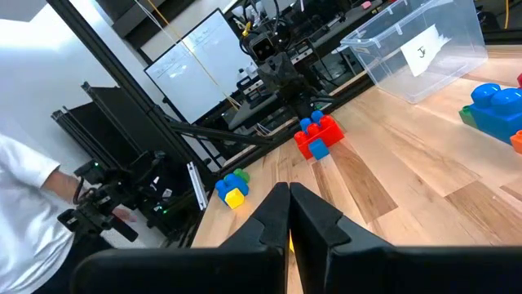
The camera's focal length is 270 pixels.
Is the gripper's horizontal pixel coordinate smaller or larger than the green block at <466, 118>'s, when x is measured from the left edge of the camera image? smaller
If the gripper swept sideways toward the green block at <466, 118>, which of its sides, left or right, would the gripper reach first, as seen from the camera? left
